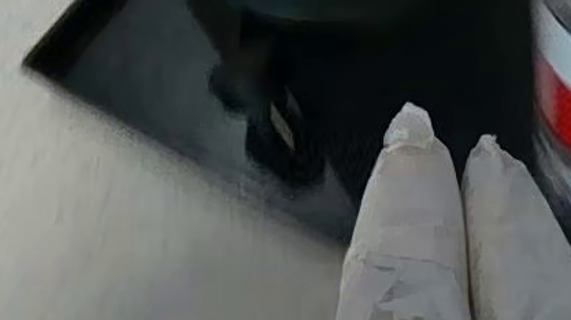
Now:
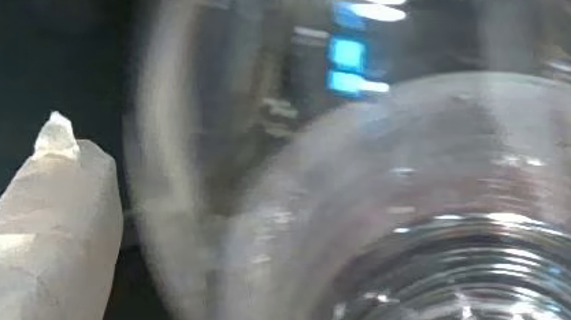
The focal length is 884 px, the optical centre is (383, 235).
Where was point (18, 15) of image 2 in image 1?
out of view
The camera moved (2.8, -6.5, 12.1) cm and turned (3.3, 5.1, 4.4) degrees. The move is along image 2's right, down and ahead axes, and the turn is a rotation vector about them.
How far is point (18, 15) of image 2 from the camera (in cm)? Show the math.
Same point in image 1: out of view, so can't triangulate
Depth ≈ 17.0 cm
